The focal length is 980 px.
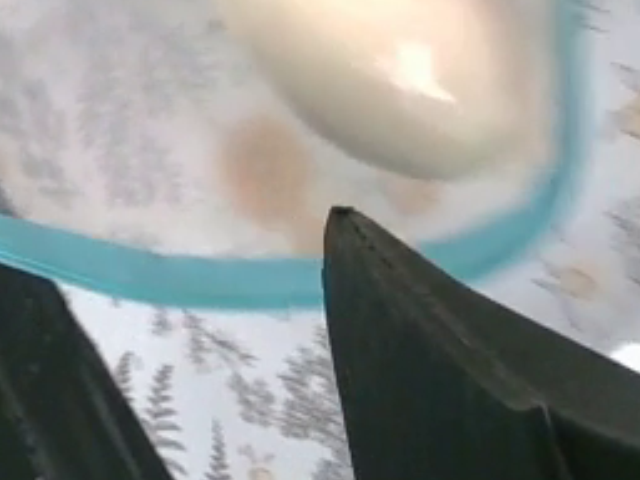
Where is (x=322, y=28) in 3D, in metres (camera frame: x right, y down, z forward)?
(0.001, -0.043, 0.201)

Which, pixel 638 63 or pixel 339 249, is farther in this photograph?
pixel 638 63

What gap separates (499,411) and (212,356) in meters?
0.306

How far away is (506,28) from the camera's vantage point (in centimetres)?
20.2

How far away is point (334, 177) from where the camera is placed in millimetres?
349

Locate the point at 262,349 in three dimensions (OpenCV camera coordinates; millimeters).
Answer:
(-22, 40, 373)

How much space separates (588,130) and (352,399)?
195mm

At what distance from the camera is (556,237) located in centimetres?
31.9

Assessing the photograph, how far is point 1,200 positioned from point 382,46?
0.278 metres

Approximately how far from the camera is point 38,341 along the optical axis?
428mm

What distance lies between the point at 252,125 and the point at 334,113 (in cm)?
15.5

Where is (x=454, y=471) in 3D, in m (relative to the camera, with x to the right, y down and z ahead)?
(0.012, 0.021, 0.097)

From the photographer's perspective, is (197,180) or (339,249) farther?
(197,180)

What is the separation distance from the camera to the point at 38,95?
1.335ft

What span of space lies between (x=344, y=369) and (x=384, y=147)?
7.7 centimetres

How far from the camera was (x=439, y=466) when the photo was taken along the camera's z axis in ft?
0.331

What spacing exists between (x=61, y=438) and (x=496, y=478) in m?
0.371

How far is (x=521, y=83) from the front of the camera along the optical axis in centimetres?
20.3

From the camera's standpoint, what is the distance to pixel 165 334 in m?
0.394

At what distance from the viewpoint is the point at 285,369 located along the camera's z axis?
1.217 feet

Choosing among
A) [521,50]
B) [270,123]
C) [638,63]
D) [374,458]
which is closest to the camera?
[374,458]

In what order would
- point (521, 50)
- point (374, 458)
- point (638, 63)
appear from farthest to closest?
point (638, 63) → point (521, 50) → point (374, 458)

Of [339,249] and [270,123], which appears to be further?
[270,123]
